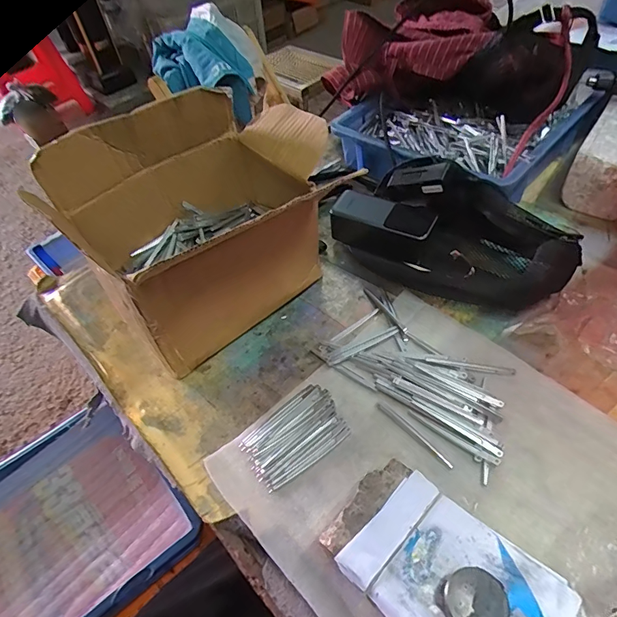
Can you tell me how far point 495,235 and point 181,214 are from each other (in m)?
0.39

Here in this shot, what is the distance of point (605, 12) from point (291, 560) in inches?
36.09

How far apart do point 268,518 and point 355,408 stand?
0.13m

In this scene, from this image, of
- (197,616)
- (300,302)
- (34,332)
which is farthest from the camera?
(34,332)

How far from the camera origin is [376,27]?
0.63m

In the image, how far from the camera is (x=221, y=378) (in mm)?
476

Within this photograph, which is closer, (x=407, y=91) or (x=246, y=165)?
(x=246, y=165)

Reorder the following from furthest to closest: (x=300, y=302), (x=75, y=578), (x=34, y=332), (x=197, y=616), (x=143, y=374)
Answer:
(x=34, y=332) → (x=75, y=578) → (x=300, y=302) → (x=143, y=374) → (x=197, y=616)

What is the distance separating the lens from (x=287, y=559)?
13.68 inches

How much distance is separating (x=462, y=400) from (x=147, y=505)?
0.50 metres

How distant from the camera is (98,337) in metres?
0.52

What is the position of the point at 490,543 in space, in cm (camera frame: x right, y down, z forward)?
(13.0, 16.9, 31.3)

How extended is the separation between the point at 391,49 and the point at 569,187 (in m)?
0.30

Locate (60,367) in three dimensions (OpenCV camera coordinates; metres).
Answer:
(-0.627, 0.149, 1.103)

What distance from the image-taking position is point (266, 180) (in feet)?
1.80

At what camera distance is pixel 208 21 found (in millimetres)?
894

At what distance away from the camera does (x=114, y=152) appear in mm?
437

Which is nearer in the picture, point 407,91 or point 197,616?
point 197,616

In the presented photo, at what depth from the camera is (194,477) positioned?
404 mm

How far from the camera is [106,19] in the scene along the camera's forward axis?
1377 mm

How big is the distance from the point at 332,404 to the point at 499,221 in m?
0.28

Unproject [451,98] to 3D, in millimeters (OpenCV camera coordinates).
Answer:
(206, -302, 627)

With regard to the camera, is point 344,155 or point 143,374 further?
point 344,155
